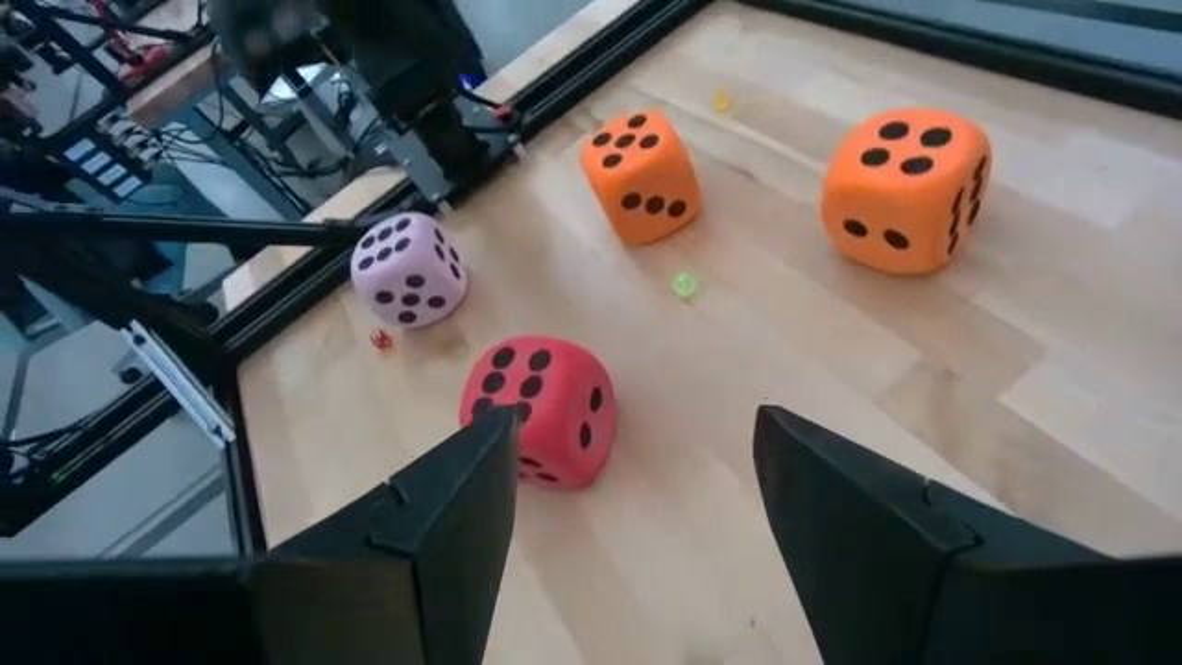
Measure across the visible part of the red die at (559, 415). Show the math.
True span: about 10.5 cm
Endpoints: (466, 384), (613, 433)
Apparent span = sqrt((613 - 466)^2 + (433 - 384)^2) = 155 px
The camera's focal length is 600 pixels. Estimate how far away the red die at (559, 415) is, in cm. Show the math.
Distance from the camera = focal length * true span / apparent span = 600 * 10.5 / 155 = 40.6 cm
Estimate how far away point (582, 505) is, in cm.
40.9
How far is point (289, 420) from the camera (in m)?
0.58
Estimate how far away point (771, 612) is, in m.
0.33
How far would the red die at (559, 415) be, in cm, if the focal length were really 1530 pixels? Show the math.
Distance from the camera = focal length * true span / apparent span = 1530 * 10.5 / 155 = 103.6 cm
